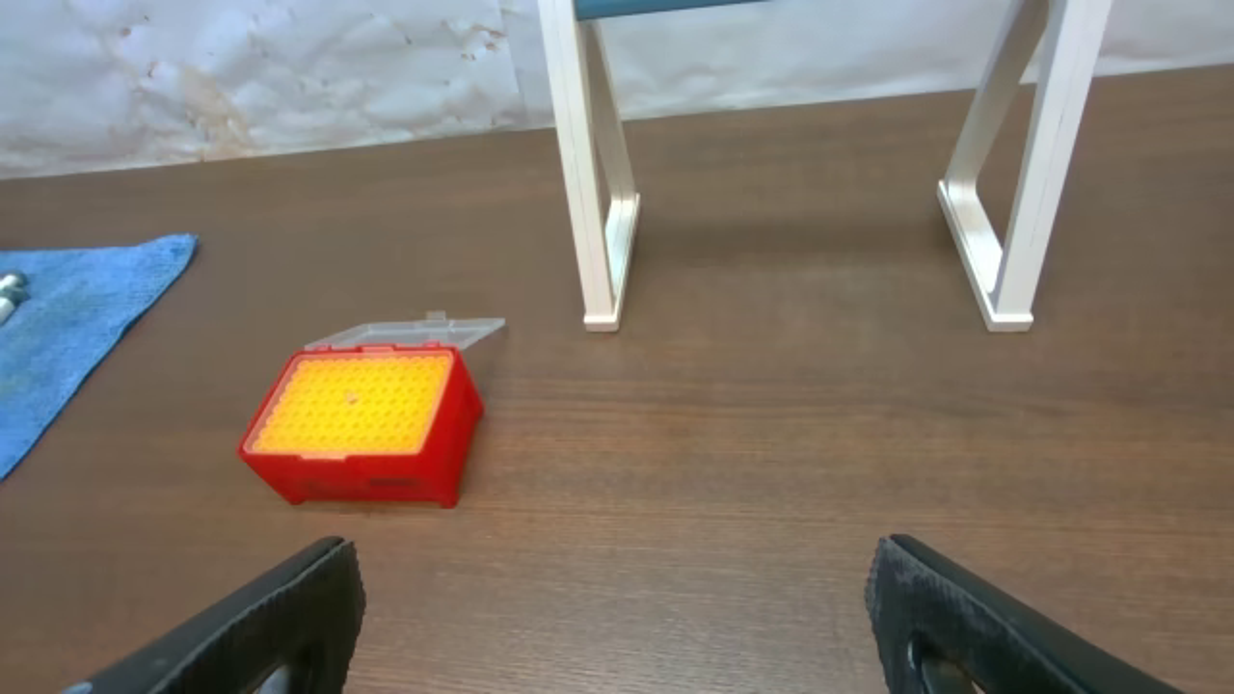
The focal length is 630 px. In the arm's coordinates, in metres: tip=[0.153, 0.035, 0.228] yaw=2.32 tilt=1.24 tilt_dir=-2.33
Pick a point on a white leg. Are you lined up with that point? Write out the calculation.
White leg: at (1005, 270)
Where the gripper would land if it went straight down: below the image
Offset right in the image ≈ 0.221 m
Offset up in the image ≈ 0.278 m
Image right, in the arm's axes = (cos(yaw), sin(yaw)) = (cos(2.32), sin(2.32)) = (-0.681, 0.732)
Image up, in the arm's axes = (-sin(yaw), cos(yaw)) = (-0.732, -0.681)
Move = offset right × image right + offset up × image up = 0.221 × (-0.681, 0.732) + 0.278 × (-0.732, -0.681) = (-0.354, -0.028) m
Target = tip + move = (0.153, 0.035) + (-0.354, -0.028) = (-0.201, 0.007) m
Length of the move = √((-0.354)² + (-0.028)²) = 0.355 m
Lined up (within 0.02 m)? 0.355 ≥ 0.02, so no
